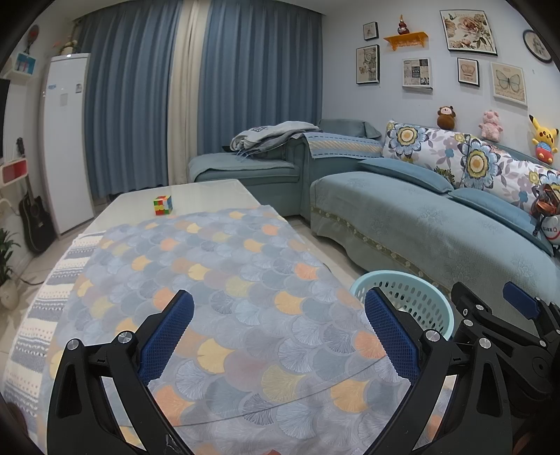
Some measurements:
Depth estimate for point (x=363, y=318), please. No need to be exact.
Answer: 12 inches
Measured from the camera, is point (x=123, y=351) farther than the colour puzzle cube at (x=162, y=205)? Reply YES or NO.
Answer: NO
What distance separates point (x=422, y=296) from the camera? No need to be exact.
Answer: 18 inches
